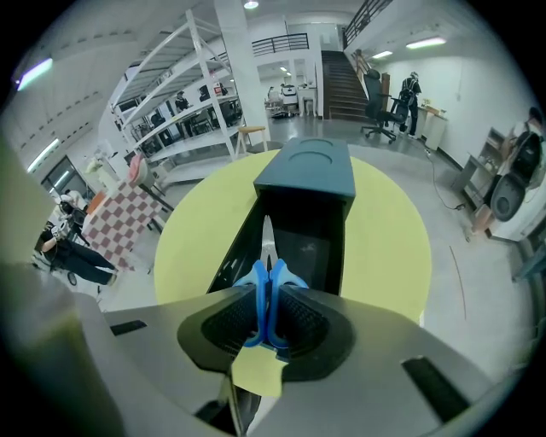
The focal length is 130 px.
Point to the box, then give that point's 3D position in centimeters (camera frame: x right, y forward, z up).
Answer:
(306, 166), at (5.6, 19.6, 8.6)

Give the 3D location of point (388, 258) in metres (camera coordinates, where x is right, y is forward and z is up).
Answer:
(0.193, 0.164, -0.064)

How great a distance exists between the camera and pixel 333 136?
5.104 feet

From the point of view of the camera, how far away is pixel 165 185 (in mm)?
2009

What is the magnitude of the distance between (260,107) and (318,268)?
5.843 feet

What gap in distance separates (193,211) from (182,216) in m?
0.033

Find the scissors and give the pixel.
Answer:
[266, 242]

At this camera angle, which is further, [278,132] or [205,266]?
[278,132]

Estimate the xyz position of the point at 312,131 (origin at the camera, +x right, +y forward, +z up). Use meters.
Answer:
(0.651, 1.774, 1.418)

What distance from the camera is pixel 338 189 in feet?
0.501

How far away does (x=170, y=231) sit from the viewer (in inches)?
10.42

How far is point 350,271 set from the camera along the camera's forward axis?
0.168m

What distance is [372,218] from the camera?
0.211m

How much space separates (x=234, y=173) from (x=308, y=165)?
0.246 meters

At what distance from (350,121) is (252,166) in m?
3.242

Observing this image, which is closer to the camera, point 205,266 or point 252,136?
point 205,266

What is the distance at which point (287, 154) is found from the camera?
0.232 m

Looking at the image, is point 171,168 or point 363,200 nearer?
point 363,200

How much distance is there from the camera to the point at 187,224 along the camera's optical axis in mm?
271
